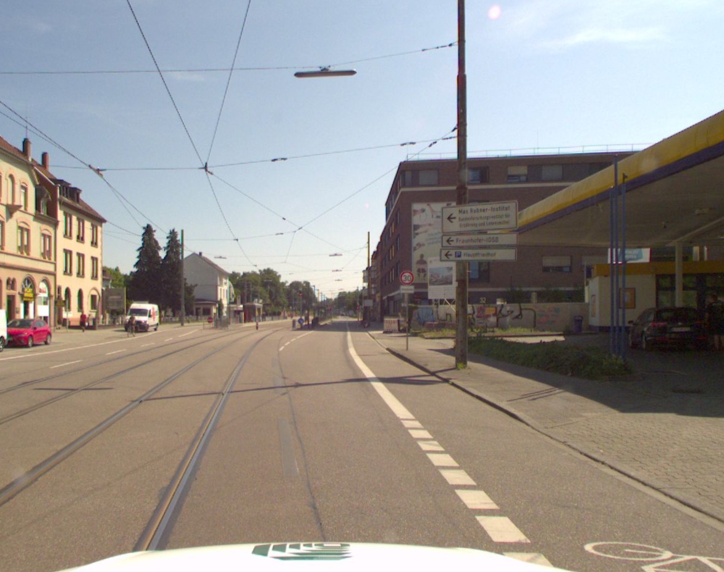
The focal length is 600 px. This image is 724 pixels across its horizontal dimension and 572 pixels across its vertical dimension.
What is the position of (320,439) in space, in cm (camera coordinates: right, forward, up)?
(-55, 715, -184)

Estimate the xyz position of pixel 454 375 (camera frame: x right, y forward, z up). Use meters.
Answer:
(2.18, 15.14, -2.21)

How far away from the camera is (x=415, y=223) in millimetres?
64559

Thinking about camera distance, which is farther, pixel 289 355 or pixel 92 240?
pixel 92 240

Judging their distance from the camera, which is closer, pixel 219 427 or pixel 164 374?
pixel 219 427

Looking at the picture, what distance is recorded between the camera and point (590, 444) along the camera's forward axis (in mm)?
7527

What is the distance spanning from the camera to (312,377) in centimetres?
1447

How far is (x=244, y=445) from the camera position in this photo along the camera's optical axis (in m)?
6.84

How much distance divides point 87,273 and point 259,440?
5624cm

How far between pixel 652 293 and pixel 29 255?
4231cm

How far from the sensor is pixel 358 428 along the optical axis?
7.97 m

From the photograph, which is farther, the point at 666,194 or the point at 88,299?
the point at 88,299

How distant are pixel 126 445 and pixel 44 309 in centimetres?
4708

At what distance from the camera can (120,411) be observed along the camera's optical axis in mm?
9003

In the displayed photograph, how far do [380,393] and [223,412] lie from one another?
143 inches

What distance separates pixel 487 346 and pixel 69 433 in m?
17.0

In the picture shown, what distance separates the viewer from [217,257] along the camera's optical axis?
2940 inches

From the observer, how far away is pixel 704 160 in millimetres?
14313

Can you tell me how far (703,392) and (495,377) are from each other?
13.4 feet

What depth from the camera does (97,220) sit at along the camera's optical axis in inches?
2351

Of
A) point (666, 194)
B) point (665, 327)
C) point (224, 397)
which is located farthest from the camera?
point (665, 327)

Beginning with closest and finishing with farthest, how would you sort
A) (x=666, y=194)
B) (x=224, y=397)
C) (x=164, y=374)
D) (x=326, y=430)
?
(x=326, y=430), (x=224, y=397), (x=164, y=374), (x=666, y=194)

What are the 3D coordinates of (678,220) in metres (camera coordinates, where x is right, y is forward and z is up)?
(11.91, 24.85, 2.39)
